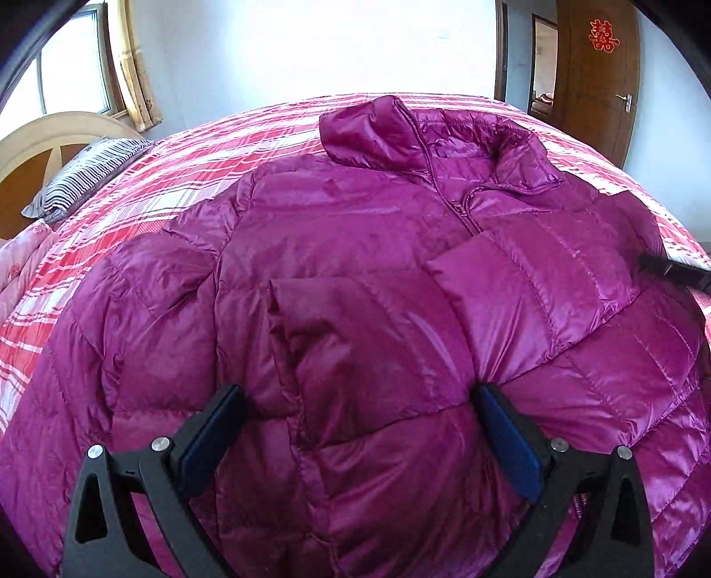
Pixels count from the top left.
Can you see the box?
no
The shiny magenta puffer jacket near (x=355, y=222) is how far from the camera? Use a full sentence.
The camera sees the shiny magenta puffer jacket near (x=355, y=222) at a depth of 157 millimetres.
